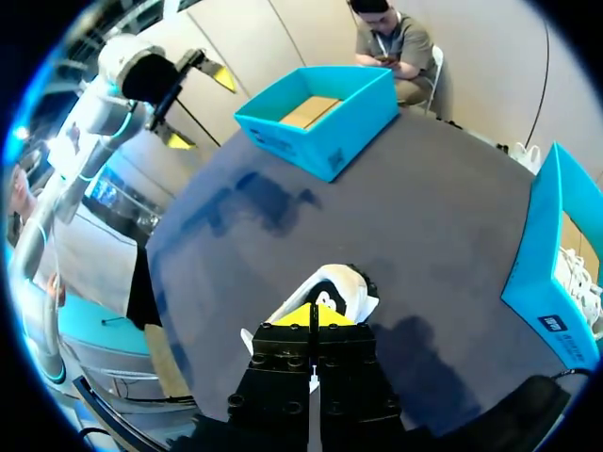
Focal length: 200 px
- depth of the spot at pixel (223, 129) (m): 1.611
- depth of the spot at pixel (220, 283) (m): 0.417
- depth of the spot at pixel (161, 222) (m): 0.685
